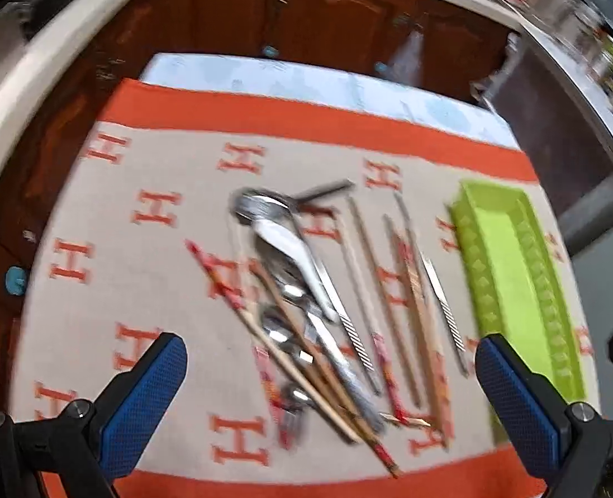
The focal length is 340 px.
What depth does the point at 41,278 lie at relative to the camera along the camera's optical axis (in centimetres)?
27.3

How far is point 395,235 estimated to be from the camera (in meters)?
0.38

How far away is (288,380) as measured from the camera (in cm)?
28.4

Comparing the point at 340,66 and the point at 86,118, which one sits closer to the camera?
the point at 86,118

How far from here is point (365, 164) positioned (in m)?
0.42

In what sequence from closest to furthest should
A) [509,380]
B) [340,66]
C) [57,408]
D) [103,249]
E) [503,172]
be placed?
[509,380] → [57,408] → [103,249] → [503,172] → [340,66]

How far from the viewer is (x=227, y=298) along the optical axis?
1.016ft

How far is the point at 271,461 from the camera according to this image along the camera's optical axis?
24.7 centimetres

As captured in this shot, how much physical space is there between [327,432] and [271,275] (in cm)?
15.4

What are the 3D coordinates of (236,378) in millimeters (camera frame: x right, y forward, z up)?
(-61, 278, -111)

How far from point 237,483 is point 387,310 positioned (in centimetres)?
21.7

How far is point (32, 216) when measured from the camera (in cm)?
37.1

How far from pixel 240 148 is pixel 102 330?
0.843 feet

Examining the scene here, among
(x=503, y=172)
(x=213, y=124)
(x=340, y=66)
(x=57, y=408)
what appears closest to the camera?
(x=57, y=408)

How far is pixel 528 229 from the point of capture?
395mm

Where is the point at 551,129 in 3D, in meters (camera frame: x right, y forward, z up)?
(0.676, 0.734, 0.329)

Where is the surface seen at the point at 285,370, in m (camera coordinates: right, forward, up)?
(-0.019, 0.289, -0.106)

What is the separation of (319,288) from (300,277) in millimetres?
20

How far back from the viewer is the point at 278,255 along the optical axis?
32.3cm

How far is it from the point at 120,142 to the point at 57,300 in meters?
0.21

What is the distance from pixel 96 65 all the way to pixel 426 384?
70.2cm

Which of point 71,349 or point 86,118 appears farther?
point 86,118

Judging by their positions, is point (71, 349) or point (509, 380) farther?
point (71, 349)
